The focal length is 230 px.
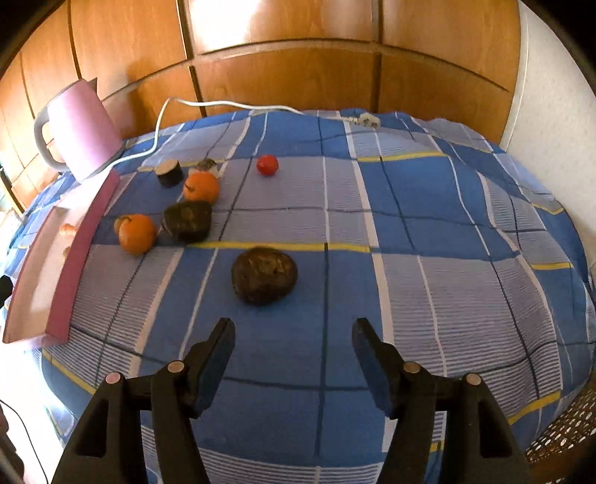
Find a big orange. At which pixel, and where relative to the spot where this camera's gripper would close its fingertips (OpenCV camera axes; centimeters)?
[136, 232], offset (-14.5, -6.1, 4.6)

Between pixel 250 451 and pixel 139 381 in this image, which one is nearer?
pixel 139 381

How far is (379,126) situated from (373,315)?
344 mm

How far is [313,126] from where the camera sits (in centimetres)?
30.5

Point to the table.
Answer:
(428, 283)

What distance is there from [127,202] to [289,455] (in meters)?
0.336

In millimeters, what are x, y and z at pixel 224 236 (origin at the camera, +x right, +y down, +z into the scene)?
(-62, -20, 200)

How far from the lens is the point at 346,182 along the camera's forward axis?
241mm

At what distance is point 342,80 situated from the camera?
1.173 feet

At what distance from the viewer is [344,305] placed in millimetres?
152

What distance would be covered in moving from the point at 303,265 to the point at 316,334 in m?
0.056

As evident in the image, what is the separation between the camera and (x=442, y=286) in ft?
0.503

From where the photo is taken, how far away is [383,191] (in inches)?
9.01

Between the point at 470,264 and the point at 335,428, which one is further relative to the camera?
the point at 470,264

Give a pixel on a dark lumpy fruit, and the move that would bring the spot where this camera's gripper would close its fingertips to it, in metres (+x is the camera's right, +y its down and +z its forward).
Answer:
(186, 220), offset (-0.094, -0.070, 0.054)

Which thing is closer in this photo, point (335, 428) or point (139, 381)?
point (139, 381)

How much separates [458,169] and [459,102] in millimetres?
324

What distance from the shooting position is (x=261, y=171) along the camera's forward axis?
0.249 meters

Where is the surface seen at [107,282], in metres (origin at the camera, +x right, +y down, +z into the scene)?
(-0.184, 0.022, 0.172)

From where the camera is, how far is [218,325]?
0.330ft
